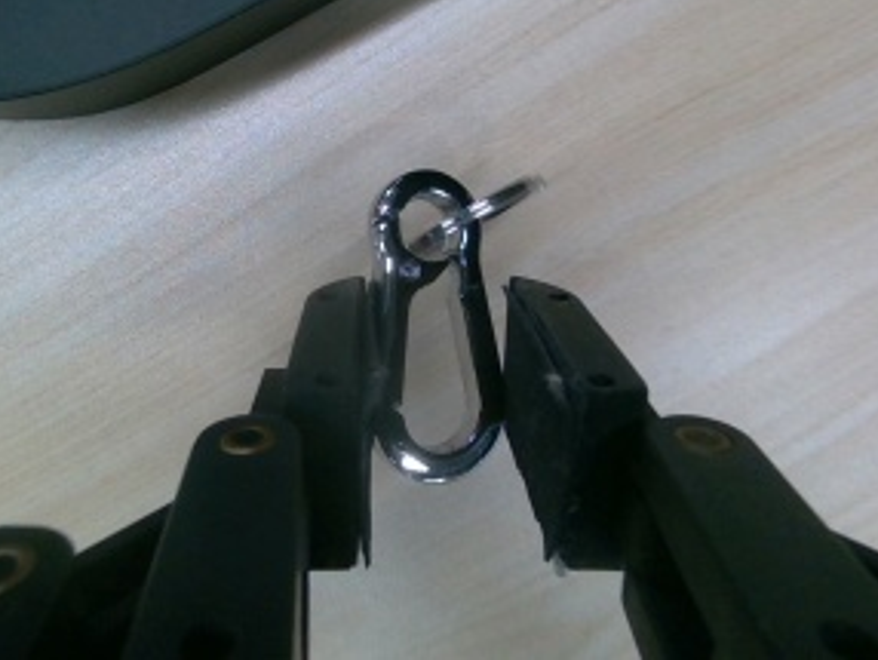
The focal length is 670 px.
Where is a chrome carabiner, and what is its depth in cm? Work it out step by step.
Position in the image: (434, 465)
Endpoints: (432, 170), (439, 480)
Size in pixels = √((439 - 432)² + (480 - 170)²) = 310 px
Actual size ≈ 4.8 cm
Depth = focal length × actual size / size in pixels = 670 × 4.8 / 310 = 10.4 cm
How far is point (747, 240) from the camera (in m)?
0.144
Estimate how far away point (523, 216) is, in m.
0.139
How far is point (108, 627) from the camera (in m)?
0.061
